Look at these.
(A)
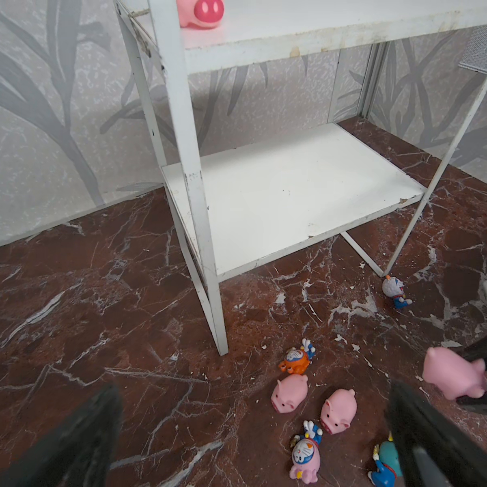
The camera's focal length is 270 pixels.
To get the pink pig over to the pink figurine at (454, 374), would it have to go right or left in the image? right
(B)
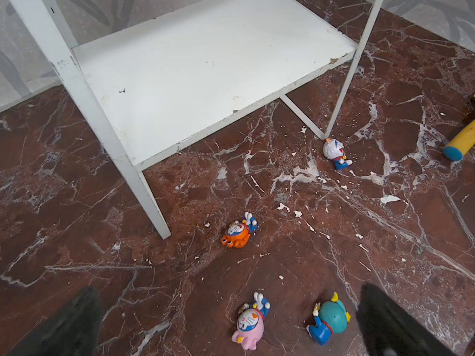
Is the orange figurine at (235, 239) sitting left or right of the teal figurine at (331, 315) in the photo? left
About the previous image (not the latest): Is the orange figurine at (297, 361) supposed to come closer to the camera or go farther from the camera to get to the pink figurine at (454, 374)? closer
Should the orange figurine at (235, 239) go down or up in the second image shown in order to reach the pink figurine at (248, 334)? down
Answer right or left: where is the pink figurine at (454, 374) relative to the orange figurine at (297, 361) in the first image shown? right
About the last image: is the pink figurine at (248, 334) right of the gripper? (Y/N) Y
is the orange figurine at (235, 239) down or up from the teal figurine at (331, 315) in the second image up
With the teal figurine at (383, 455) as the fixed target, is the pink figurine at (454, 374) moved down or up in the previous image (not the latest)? down
